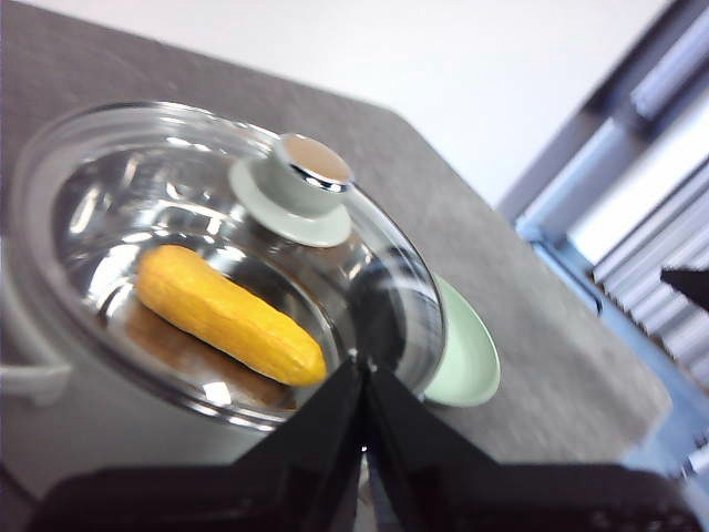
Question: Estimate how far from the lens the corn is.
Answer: 309 millimetres

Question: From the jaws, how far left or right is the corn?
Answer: left 84 millimetres

